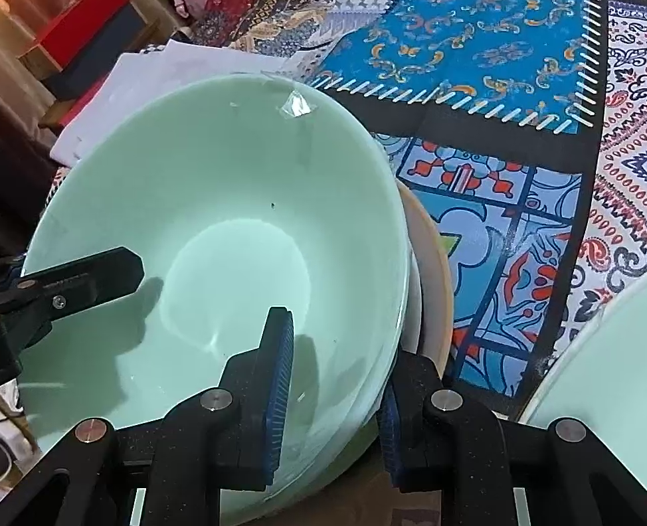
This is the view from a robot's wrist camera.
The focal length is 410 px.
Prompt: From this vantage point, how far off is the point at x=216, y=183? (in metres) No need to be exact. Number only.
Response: 0.16

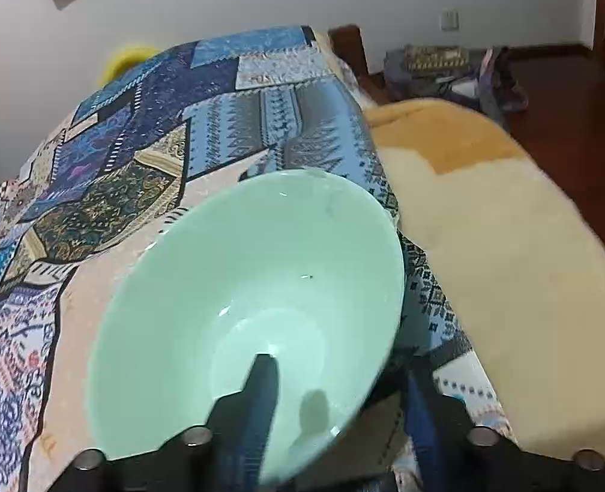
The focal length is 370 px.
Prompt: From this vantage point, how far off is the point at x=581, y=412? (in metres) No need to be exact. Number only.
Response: 0.09

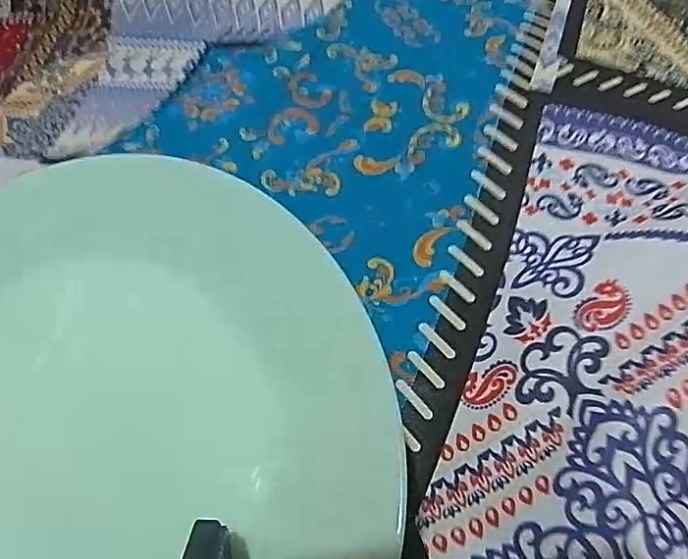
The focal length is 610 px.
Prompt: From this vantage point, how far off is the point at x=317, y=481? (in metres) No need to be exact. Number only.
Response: 0.11

